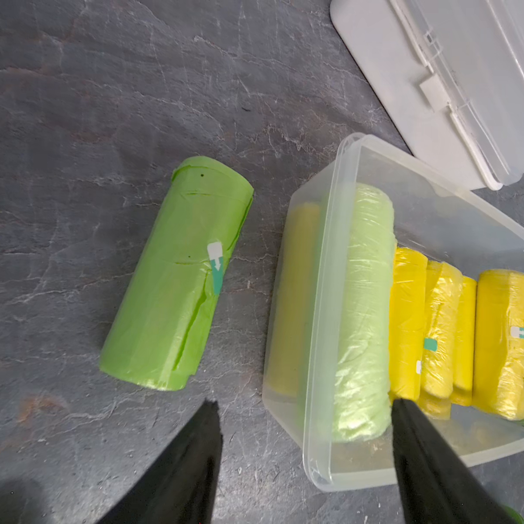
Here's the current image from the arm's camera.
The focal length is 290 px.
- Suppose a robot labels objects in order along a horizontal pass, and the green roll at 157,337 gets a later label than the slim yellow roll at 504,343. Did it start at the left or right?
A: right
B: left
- A
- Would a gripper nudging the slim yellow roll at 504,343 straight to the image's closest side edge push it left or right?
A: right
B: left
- A
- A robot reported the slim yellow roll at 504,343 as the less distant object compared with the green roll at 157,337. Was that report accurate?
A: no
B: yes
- A
